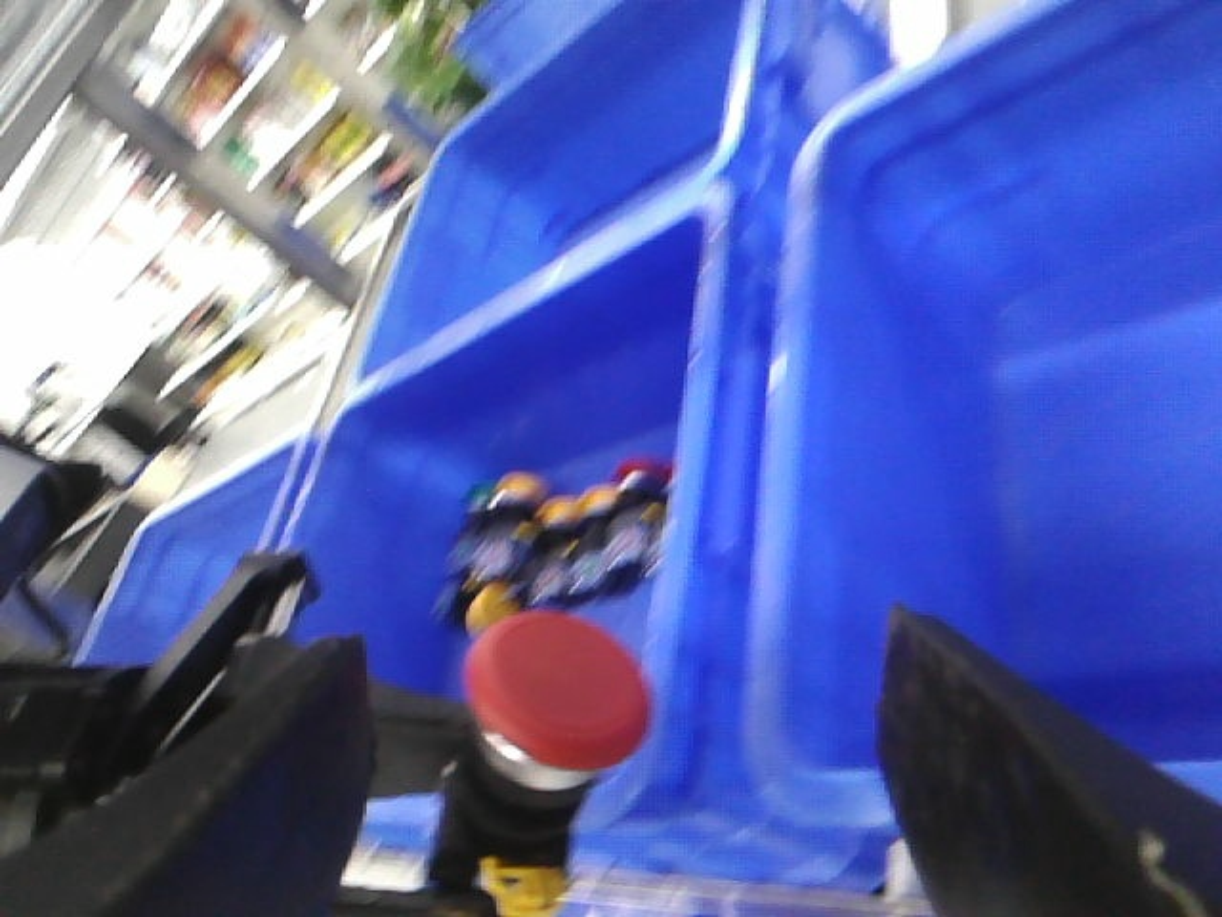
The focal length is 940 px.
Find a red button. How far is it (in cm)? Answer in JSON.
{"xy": [554, 682], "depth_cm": 18.4}
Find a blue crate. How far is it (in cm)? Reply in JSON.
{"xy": [995, 438], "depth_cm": 48.0}
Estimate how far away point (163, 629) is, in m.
1.069
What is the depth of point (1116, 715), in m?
0.389
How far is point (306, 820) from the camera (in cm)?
9.5
